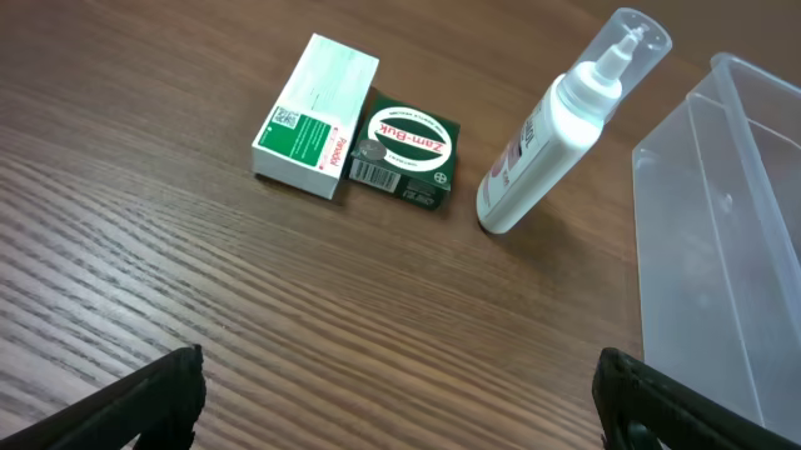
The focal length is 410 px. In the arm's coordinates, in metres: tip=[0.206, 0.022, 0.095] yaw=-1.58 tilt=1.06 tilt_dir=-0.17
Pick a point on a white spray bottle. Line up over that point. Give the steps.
White spray bottle: pixel (563, 126)
Spot straight below the gripper: (325, 427)
Gap right in the image ~ 0.089 m
Gap up in the image ~ 0.127 m
Image right, in the arm's axes = (cos(yaw), sin(yaw)) = (cos(-1.58), sin(-1.58)) = (-0.009, -1.000)
Image up, in the arm's axes = (-sin(yaw), cos(yaw)) = (1.000, -0.009)
Move = gap right * image right + gap up * image up = 0.089 * (-0.009, -1.000) + 0.127 * (1.000, -0.009) = (0.126, -0.090) m
Target = tip + move = (0.206, 0.022) + (0.126, -0.090) = (0.332, -0.068) m
Length of the move = sqrt(0.126**2 + (-0.090)**2) = 0.155 m
Lined up already (within 0.02 m)? 0.155 >= 0.02, so no
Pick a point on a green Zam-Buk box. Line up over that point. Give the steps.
Green Zam-Buk box: pixel (404, 150)
Spot straight below the gripper: (325, 427)
Gap right in the image ~ 0.029 m
Gap up in the image ~ 0.156 m
Image right, in the arm's axes = (cos(yaw), sin(yaw)) = (cos(-1.58), sin(-1.58)) = (-0.009, -1.000)
Image up, in the arm's axes = (-sin(yaw), cos(yaw)) = (1.000, -0.009)
Move = gap right * image right + gap up * image up = 0.029 * (-0.009, -1.000) + 0.156 * (1.000, -0.009) = (0.156, -0.030) m
Target = tip + move = (0.206, 0.022) + (0.156, -0.030) = (0.362, -0.008) m
Length of the move = sqrt(0.156**2 + (-0.030)**2) = 0.159 m
Lined up already (within 0.02 m)? 0.159 >= 0.02, so no
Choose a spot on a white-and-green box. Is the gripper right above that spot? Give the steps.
White-and-green box: pixel (304, 138)
Spot straight below the gripper: (325, 427)
Gap right in the image ~ -0.033 m
Gap up in the image ~ 0.148 m
Image right, in the arm's axes = (cos(yaw), sin(yaw)) = (cos(-1.58), sin(-1.58)) = (-0.009, -1.000)
Image up, in the arm's axes = (-sin(yaw), cos(yaw)) = (1.000, -0.009)
Move = gap right * image right + gap up * image up = -0.033 * (-0.009, -1.000) + 0.148 * (1.000, -0.009) = (0.148, 0.032) m
Target = tip + move = (0.206, 0.022) + (0.148, 0.032) = (0.354, 0.054) m
Length of the move = sqrt(0.148**2 + 0.032**2) = 0.151 m
Lined up (within 0.02 m)? 0.151 >= 0.02, so no
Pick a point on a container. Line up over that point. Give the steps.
Container: pixel (719, 155)
Spot straight below the gripper: (325, 427)
Gap right in the image ~ 0.222 m
Gap up in the image ~ 0.158 m
Image right, in the arm's axes = (cos(yaw), sin(yaw)) = (cos(-1.58), sin(-1.58)) = (-0.009, -1.000)
Image up, in the arm's axes = (-sin(yaw), cos(yaw)) = (1.000, -0.009)
Move = gap right * image right + gap up * image up = 0.222 * (-0.009, -1.000) + 0.158 * (1.000, -0.009) = (0.156, -0.223) m
Target = tip + move = (0.206, 0.022) + (0.156, -0.223) = (0.362, -0.201) m
Length of the move = sqrt(0.156**2 + (-0.223)**2) = 0.272 m
Lined up already (within 0.02 m)? 0.272 >= 0.02, so no
